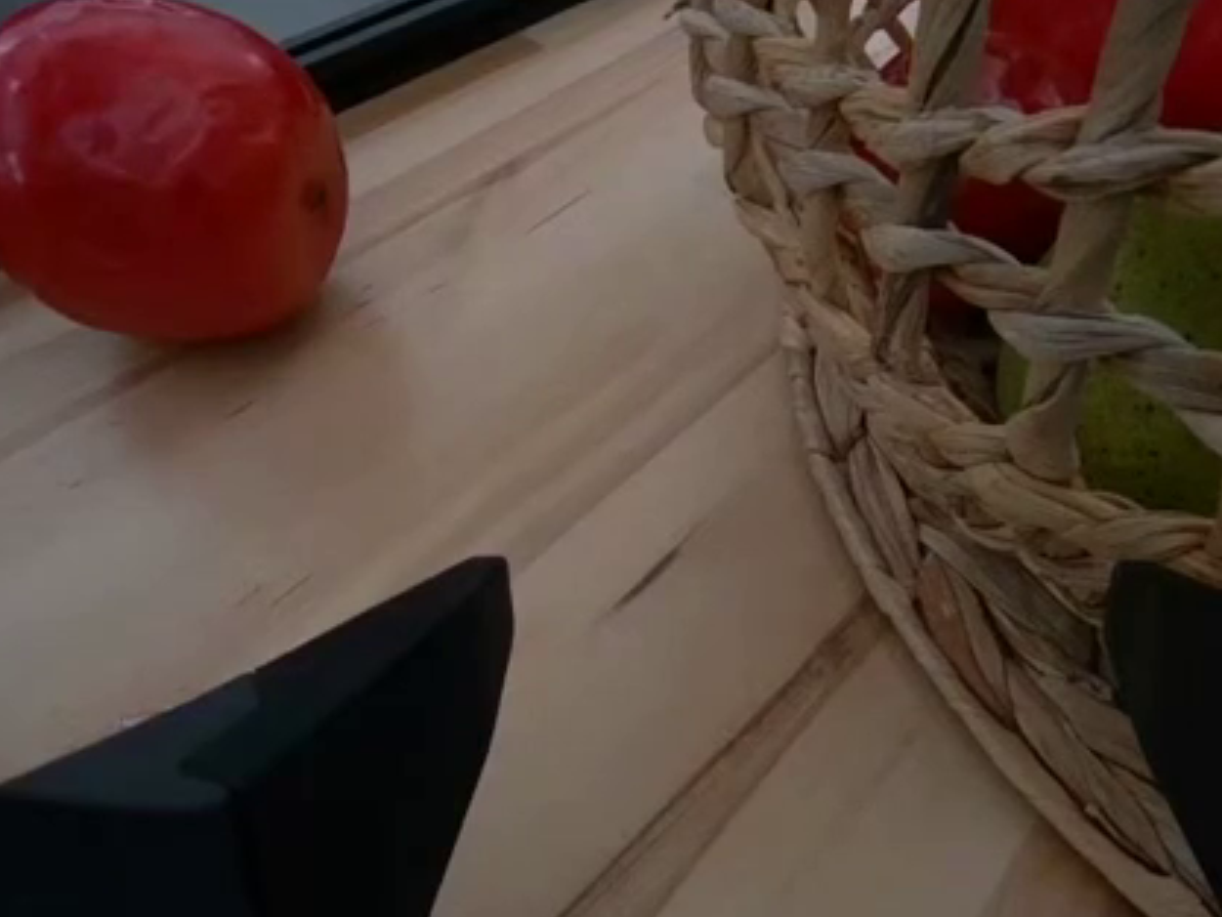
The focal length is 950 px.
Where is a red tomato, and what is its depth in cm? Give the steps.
Location: (145, 133)
Endpoints: (116, 328), (181, 3)
Size in pixels = sqrt((181 - 116)^2 + (328 - 3)^2) = 331 px
Physical size: about 7.8 cm
Depth = focal length * physical size / size in pixels = 950 * 7.8 / 331 = 22.4 cm
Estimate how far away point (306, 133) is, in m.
0.232
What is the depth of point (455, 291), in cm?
27.9
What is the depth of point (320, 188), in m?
0.239
